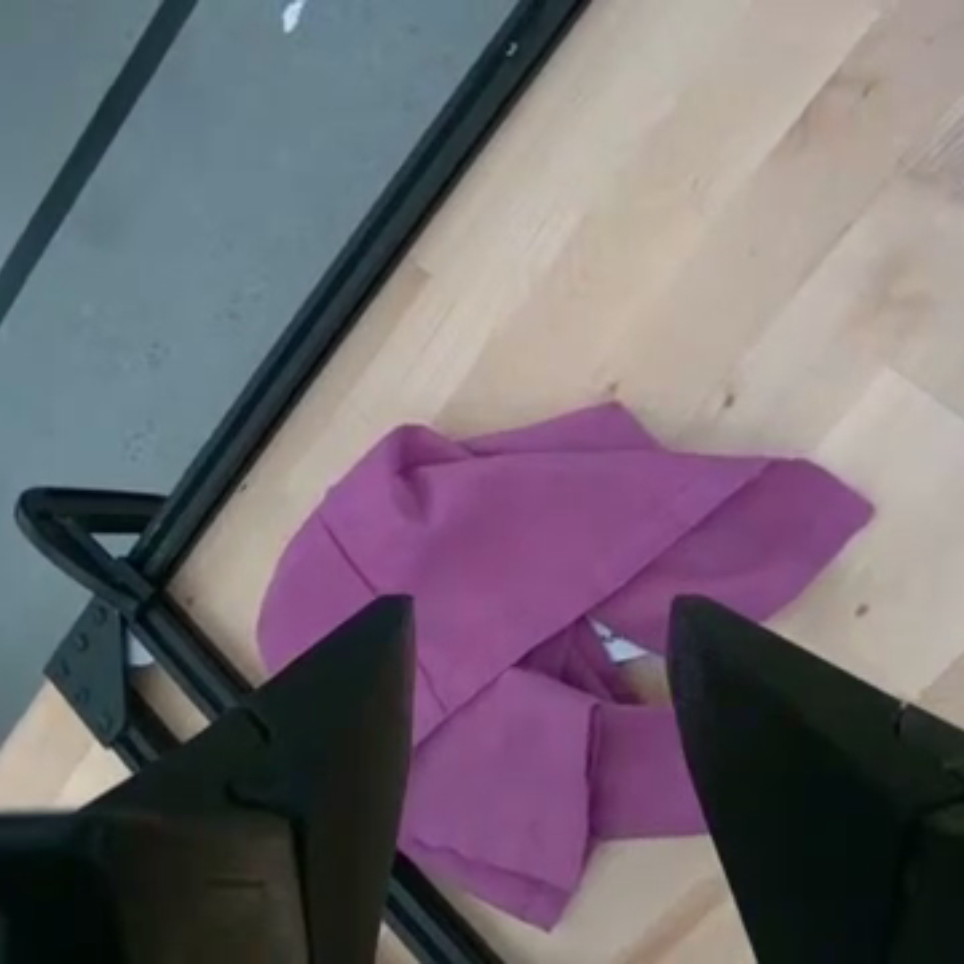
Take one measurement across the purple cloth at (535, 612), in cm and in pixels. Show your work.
Real size ~ 22.0 cm
Edge pixels: (408, 852), (637, 422)
Size in the image = sqrt((637 - 408)**2 + (852 - 422)**2) = 487 px
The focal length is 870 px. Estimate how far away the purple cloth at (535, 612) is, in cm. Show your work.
Distance = focal length * real size / size in the image = 870 * 22.0 / 487 = 39.3 cm
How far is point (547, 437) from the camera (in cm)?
38.3
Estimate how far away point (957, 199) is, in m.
0.34
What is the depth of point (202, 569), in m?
0.46
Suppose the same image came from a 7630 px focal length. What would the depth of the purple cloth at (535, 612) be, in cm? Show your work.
Distance = focal length * real size / size in the image = 7630 * 22.0 / 487 = 344.7 cm
